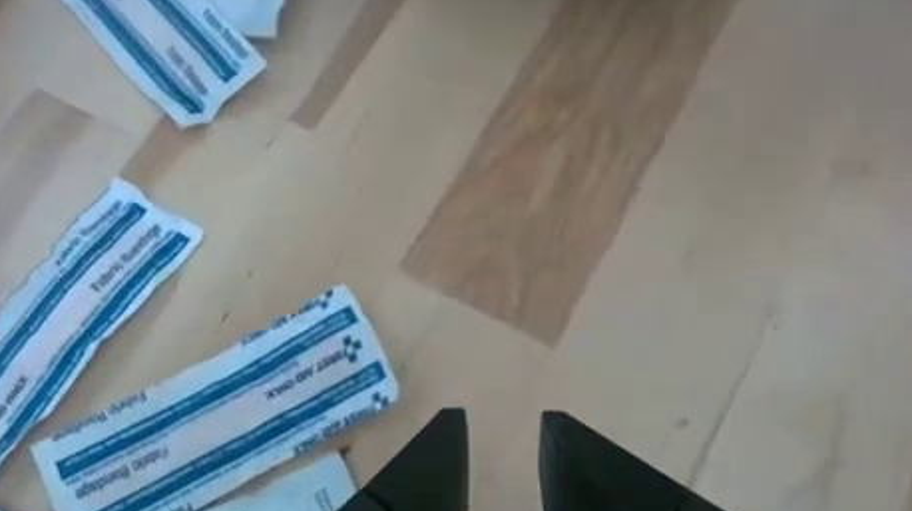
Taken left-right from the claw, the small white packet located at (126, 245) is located 9.7 cm left.
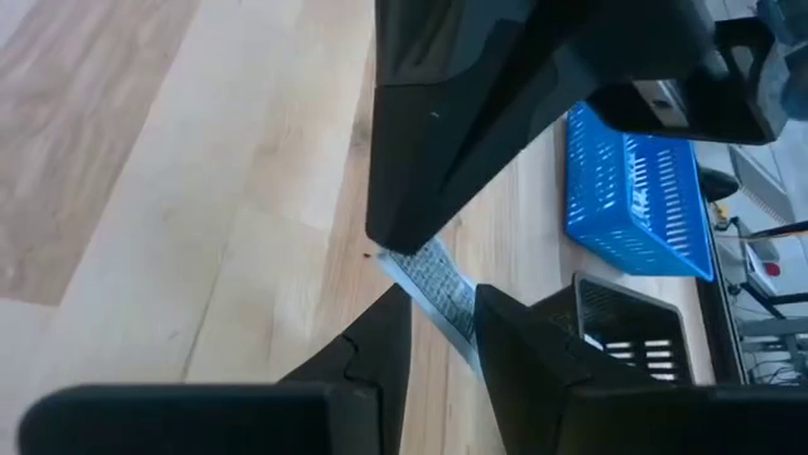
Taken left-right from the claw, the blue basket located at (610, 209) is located 12.6 cm right.
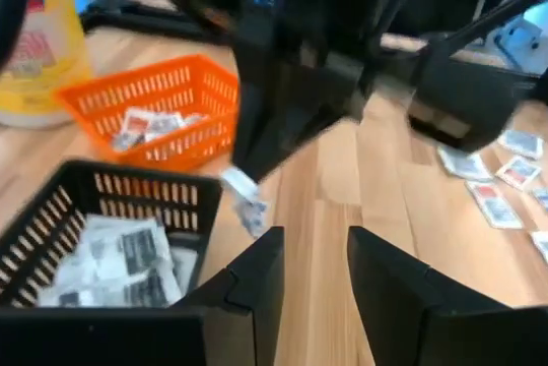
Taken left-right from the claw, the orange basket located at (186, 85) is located 12.7 cm left.
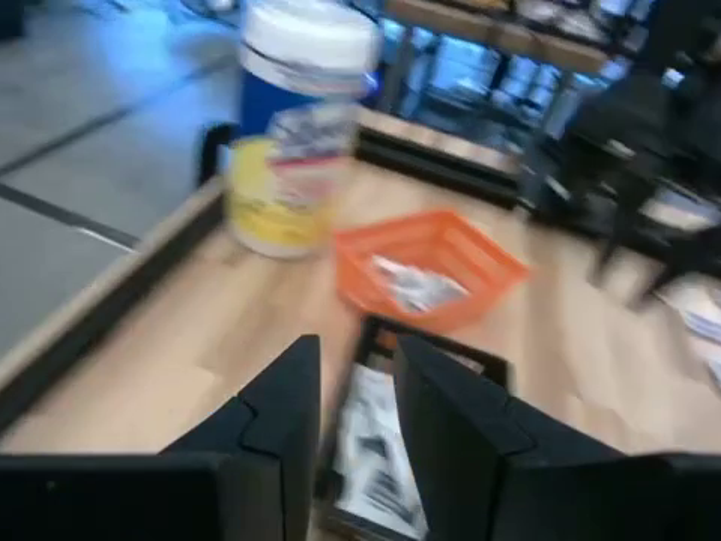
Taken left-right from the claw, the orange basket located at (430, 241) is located 11.0 cm right.
